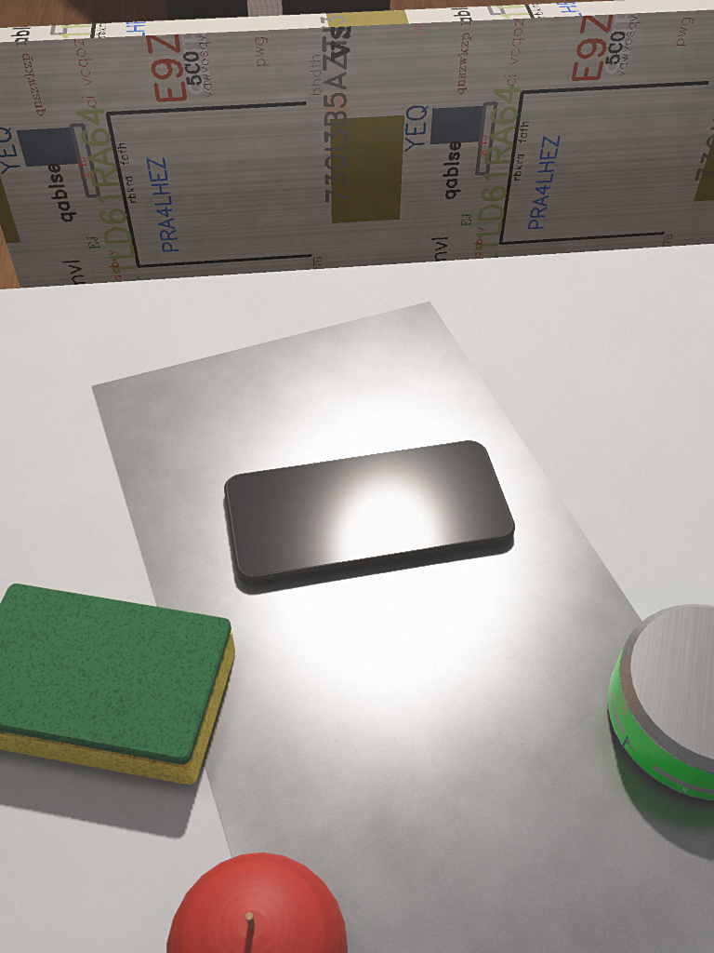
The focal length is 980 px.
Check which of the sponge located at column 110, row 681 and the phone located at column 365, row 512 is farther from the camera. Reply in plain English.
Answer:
For the sponge located at column 110, row 681 versus the phone located at column 365, row 512, the deeper object is the phone.
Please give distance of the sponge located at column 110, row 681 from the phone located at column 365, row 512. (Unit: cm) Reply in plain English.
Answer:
Measured in 3D, the distance from the sponge located at column 110, row 681 to the phone located at column 365, row 512 is 16 centimetres.
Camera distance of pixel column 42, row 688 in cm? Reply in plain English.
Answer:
The z-distance from the camera to pixel column 42, row 688 is 44 centimetres.
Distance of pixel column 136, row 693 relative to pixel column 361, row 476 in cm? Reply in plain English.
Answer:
The real-world distance between pixel column 361, row 476 and pixel column 136, row 693 is approximately 18 centimetres.
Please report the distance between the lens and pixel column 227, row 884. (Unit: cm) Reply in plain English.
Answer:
The camera's distance to pixel column 227, row 884 comes out to 36 centimetres.
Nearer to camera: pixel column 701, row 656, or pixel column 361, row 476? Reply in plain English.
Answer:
For pixel column 701, row 656 versus pixel column 361, row 476, closer to the camera is pixel column 701, row 656.
